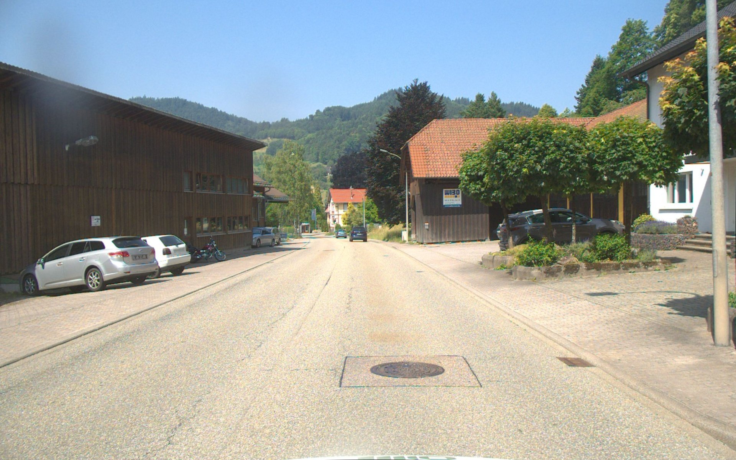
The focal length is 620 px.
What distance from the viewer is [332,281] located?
1730cm

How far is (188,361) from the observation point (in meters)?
7.31

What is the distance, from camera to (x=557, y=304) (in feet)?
37.9

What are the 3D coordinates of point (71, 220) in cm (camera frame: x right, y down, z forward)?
(-1180, -23, 2413)

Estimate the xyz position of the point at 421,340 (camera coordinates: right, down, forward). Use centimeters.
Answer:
(66, 149, 852)

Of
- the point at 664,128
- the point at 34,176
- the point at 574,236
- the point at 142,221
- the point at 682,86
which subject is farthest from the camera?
the point at 142,221

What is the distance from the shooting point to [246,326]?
385 inches

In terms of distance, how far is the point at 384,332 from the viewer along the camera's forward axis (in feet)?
29.4

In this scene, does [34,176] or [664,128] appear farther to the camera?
[34,176]

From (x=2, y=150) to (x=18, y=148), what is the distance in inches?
30.9

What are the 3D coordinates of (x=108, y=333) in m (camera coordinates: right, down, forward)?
(-4.20, 1.62, 9.80)

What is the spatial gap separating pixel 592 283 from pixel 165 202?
23435 millimetres

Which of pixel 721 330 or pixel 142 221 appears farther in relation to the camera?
pixel 142 221

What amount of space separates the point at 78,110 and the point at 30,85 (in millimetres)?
3404

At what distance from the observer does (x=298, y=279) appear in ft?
60.0

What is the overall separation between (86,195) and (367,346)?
68.1 feet

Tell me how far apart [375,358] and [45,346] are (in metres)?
4.82

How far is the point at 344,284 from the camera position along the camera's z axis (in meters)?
16.7

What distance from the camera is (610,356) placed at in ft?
23.8

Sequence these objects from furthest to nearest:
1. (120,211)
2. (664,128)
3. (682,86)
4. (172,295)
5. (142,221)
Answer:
(142,221) > (120,211) > (172,295) > (664,128) > (682,86)

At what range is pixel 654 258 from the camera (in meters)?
16.3

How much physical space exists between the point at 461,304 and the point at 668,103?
5620mm
